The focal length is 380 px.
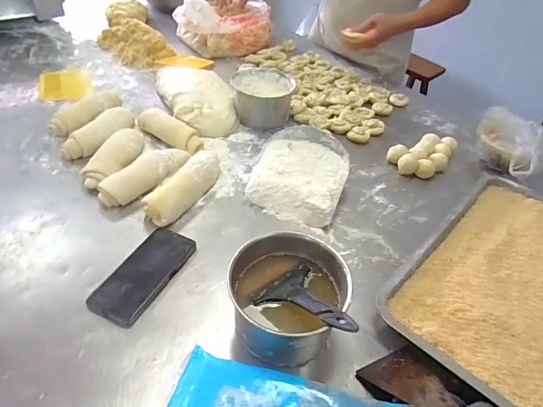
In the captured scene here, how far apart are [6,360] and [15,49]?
1.018m

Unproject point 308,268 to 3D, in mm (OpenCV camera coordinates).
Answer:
(55, 93, 542)

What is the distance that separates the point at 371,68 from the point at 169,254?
1051 millimetres

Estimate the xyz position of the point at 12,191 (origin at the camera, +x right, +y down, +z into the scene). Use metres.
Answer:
(-0.462, -0.022, 0.698)

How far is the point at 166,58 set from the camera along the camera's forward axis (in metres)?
1.163

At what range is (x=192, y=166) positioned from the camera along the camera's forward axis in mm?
723

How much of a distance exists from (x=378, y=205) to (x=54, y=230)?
593mm

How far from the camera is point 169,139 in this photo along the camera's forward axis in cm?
82.0

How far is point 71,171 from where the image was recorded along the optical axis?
0.761 metres

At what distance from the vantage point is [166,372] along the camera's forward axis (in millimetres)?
479

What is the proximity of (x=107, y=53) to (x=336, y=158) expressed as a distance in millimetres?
835

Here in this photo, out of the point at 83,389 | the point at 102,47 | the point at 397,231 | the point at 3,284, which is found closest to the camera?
the point at 83,389

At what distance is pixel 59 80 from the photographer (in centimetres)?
101.0

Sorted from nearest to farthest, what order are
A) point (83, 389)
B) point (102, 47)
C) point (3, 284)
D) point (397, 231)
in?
point (83, 389)
point (3, 284)
point (397, 231)
point (102, 47)

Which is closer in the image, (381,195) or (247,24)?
(381,195)

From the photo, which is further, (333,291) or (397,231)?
(397,231)

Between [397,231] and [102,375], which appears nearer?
[102,375]

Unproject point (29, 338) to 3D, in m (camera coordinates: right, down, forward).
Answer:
(-0.316, 0.177, 0.509)

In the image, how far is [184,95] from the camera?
0.945 meters

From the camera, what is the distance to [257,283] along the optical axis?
51.6cm

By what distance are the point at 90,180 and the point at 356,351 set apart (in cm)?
55.3

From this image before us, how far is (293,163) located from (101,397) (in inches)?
19.35

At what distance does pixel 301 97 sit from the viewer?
1022 mm
